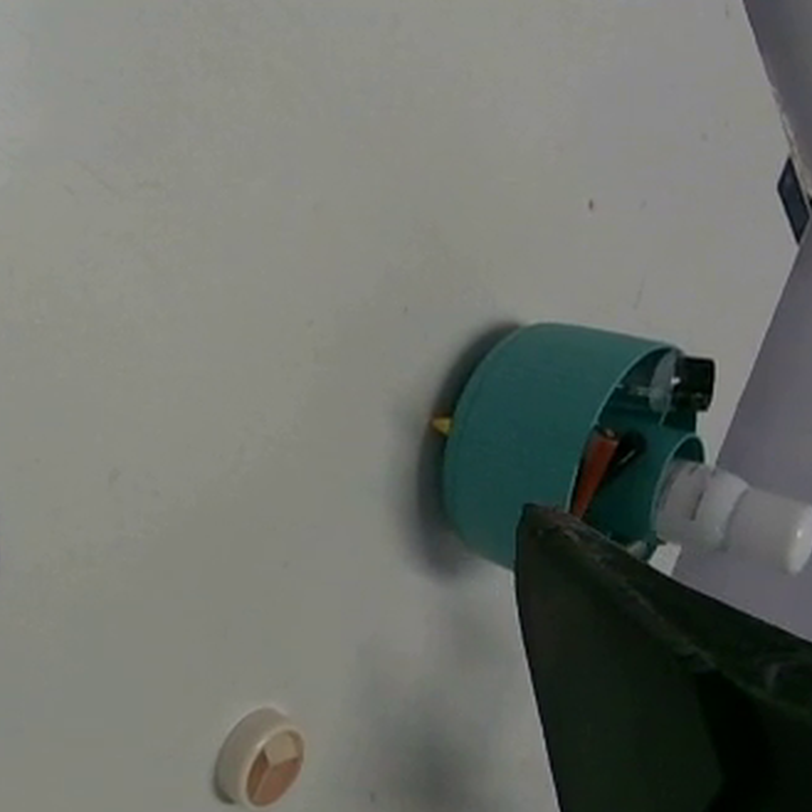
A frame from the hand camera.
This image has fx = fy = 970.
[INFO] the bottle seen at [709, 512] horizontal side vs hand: right
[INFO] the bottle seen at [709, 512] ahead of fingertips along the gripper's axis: 18.4 centimeters
